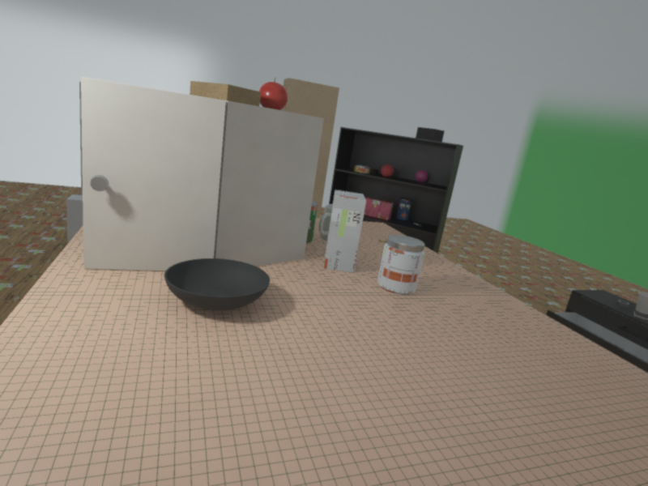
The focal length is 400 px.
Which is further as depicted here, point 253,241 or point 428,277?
point 428,277

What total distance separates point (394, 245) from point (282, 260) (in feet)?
0.856

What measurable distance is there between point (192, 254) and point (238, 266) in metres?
0.096

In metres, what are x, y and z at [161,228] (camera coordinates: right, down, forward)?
(-0.296, -0.026, 0.732)

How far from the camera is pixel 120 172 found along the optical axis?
2.246ft

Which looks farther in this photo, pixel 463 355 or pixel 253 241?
pixel 253 241

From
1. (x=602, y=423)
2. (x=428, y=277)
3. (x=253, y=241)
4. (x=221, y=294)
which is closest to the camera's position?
(x=602, y=423)

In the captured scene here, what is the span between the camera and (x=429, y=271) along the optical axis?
1008mm

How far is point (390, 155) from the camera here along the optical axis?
7.465ft

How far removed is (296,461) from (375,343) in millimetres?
264

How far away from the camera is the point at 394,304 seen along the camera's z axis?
77.1 centimetres

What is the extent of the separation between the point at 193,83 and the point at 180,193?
25.6cm

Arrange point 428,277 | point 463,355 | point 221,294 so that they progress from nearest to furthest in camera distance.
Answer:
point 463,355 → point 221,294 → point 428,277

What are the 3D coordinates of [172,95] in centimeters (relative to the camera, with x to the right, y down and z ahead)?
(-25.4, -24.8, 67.2)

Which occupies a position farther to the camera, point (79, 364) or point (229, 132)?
point (229, 132)

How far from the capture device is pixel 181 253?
75.7 cm

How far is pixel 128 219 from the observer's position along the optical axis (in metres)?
0.711

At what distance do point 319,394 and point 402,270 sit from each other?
389 millimetres

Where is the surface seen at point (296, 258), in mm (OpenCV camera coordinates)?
(-65, 37, 940)

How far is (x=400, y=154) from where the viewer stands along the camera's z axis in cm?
225.1

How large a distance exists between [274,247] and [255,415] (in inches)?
19.27

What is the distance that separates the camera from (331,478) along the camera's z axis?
0.365m

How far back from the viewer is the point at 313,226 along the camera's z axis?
108.1 cm
